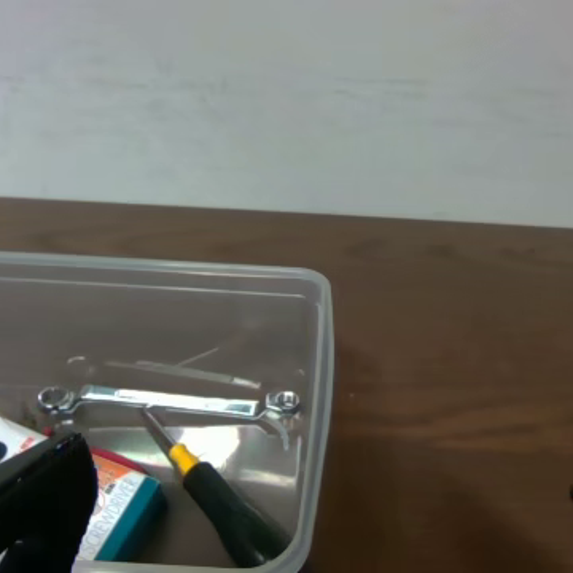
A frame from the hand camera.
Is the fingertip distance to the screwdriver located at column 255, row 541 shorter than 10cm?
No.
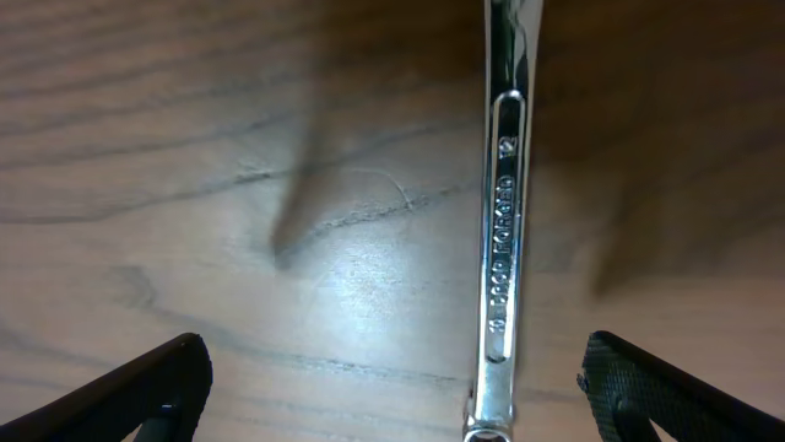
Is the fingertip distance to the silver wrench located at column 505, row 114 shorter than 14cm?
Yes.
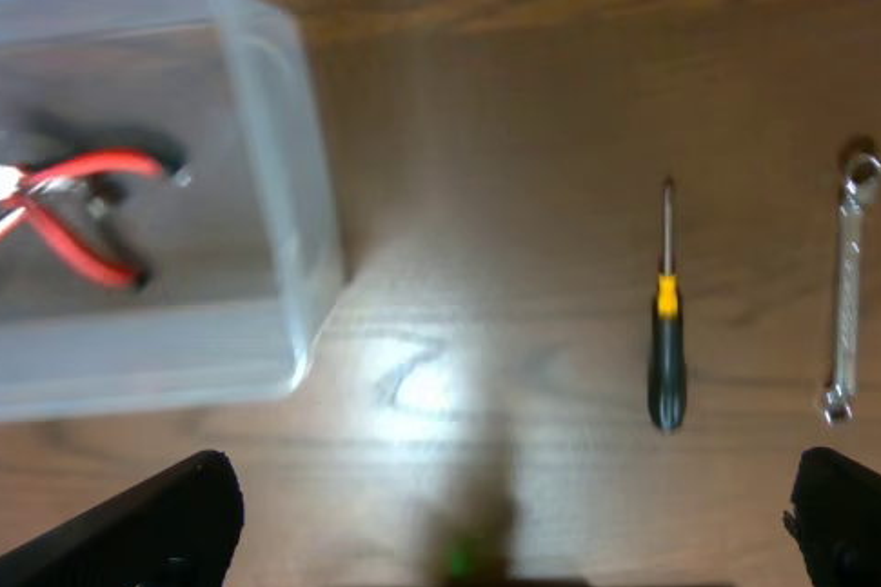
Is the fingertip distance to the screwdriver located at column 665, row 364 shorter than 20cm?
No.
